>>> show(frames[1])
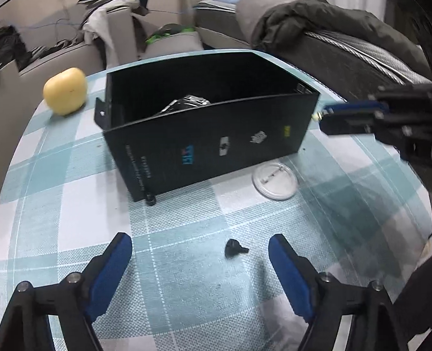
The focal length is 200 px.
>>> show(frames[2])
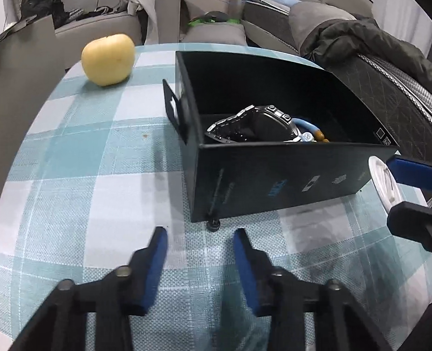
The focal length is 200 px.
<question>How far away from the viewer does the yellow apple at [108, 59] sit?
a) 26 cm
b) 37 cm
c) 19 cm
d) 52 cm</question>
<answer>c)</answer>
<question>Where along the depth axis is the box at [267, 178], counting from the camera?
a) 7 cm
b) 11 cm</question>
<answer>b)</answer>
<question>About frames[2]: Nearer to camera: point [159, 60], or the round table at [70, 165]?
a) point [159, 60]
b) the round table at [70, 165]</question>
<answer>b)</answer>
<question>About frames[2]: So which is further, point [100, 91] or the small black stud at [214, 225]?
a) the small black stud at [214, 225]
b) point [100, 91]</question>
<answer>b)</answer>
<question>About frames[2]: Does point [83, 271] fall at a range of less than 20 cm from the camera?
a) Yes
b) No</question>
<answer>a)</answer>
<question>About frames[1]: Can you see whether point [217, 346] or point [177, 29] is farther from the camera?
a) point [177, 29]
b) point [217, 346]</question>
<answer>a)</answer>
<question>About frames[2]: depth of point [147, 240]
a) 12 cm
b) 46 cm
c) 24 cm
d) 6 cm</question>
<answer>a)</answer>
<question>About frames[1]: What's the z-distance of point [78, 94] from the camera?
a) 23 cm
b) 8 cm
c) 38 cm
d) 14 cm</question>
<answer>a)</answer>
